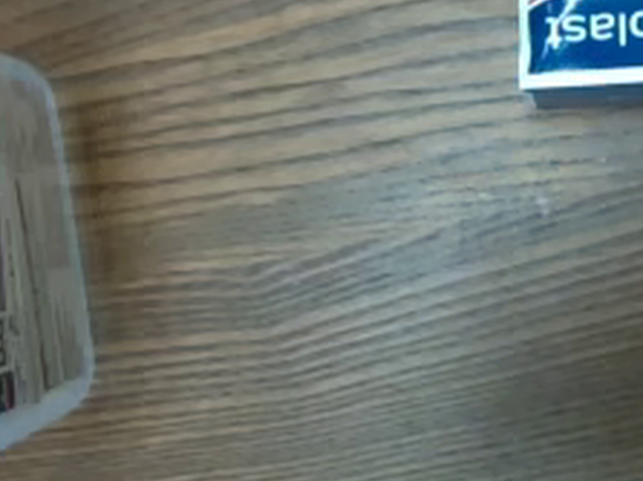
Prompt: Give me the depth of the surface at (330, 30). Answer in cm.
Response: That's 27.8 cm.

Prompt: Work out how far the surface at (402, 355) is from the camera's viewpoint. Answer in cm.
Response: 27.8 cm or so.

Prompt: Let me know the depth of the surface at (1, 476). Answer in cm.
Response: About 31.5 cm from the camera.

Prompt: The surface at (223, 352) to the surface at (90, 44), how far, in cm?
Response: Close to 10.4 cm.

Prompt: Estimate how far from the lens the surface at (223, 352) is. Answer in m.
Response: Its depth is about 0.292 m.

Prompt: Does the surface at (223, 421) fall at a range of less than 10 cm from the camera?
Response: No

